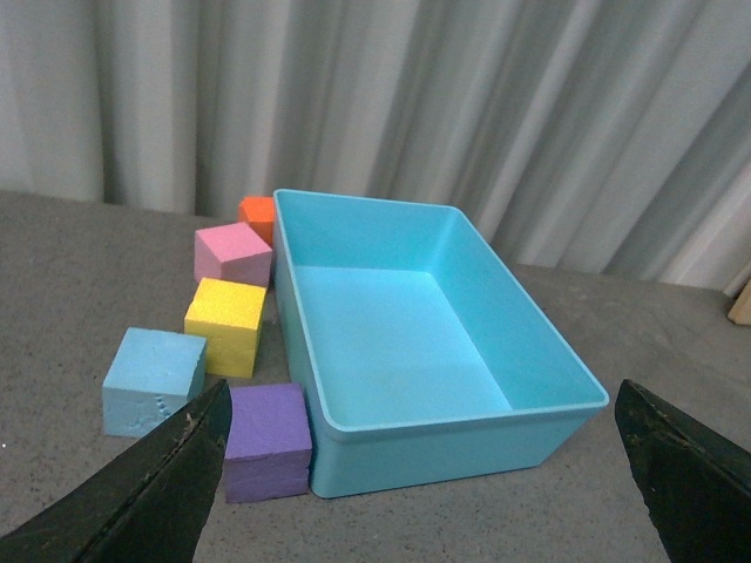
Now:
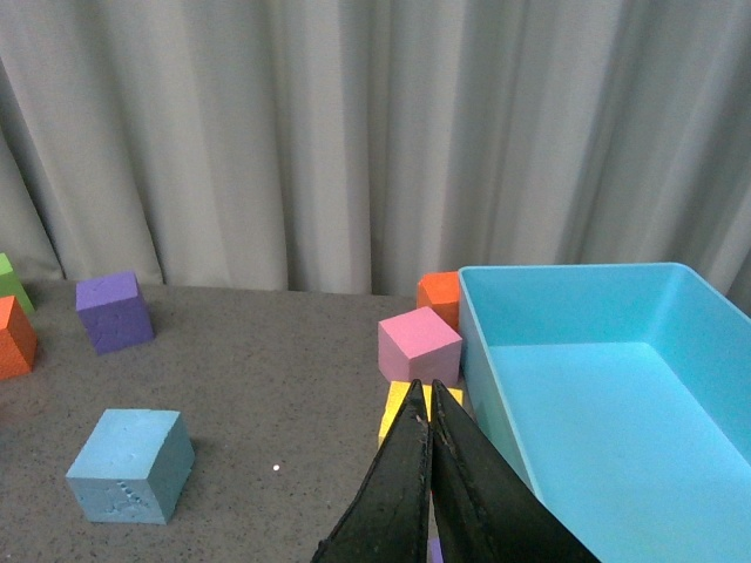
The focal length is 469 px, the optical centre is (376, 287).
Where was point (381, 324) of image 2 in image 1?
[198, 233]
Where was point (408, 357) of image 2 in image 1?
[221, 261]
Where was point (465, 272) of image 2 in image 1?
[279, 194]
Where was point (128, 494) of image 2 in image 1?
out of view
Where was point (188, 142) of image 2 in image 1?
out of view
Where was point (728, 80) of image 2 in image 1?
[499, 66]
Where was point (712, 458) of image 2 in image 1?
[457, 351]
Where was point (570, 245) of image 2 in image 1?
[379, 189]
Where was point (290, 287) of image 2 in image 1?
[106, 200]
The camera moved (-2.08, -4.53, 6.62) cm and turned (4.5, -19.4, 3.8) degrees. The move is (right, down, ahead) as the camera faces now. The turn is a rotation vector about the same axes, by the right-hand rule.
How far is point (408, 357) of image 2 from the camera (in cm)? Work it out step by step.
Same point in image 1: (221, 261)
Lens distortion: small
Without the rotation = (221, 261) rotated by (-4.5, 19.4, -3.8) degrees = (385, 303)
Disparity in y = 303 - 357 = -54 px
Pixels from centre = 303 - 287 = 16 px
Depth = (focal length · move down - pixels from centre · move ahead) / disparity = (469 · (-4.53) - 16 · 6.62) / (-54) = (-2124.57 - 105.92) / (-54) = -2230.49 / (-54) = 41.3 cm
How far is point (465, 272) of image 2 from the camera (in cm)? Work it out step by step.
Same point in image 1: (279, 194)
Lens distortion: small
Without the rotation = (279, 194) rotated by (-4.5, 19.4, -3.8) degrees = (435, 234)
Disparity in y = 234 - 272 = -38 px
Pixels from centre = 234 - 287 = -53 px
Depth = (focal length · move down - pixels from centre · move ahead) / disparity = (469 · (-4.53) - (-53) · 6.62) / (-38) = (-2124.57 - (-350.86)) / (-38) = -1773.71 / (-38) = 46.7 cm
